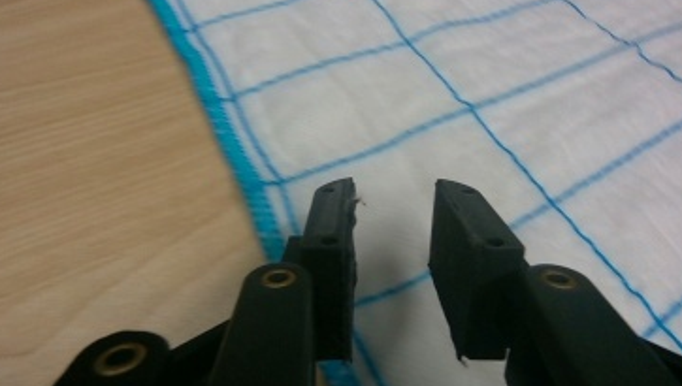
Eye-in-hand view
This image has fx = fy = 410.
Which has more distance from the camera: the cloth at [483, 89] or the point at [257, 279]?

It would be the cloth at [483, 89].

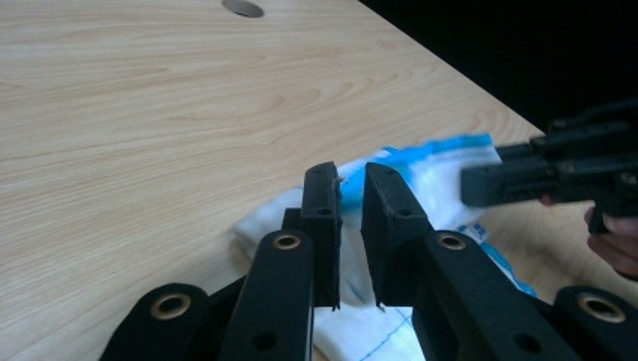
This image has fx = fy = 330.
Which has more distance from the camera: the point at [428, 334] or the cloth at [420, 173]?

It would be the cloth at [420, 173].

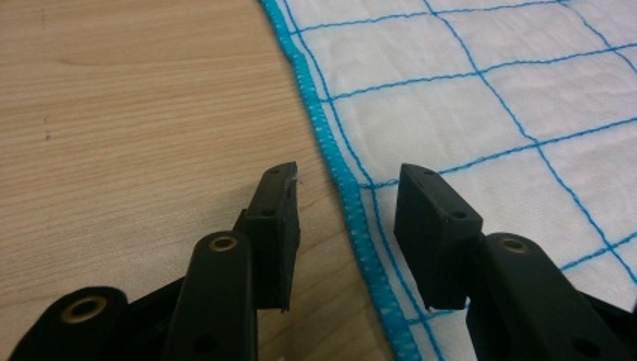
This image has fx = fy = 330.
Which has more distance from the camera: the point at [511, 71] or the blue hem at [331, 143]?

It would be the point at [511, 71].

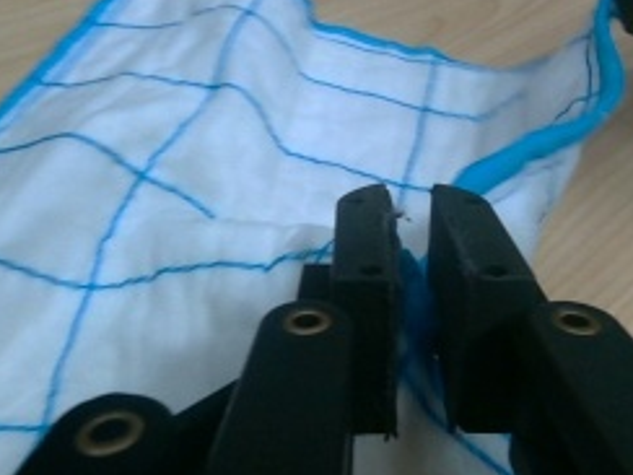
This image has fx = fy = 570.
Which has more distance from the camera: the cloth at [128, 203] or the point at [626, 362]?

It would be the cloth at [128, 203].

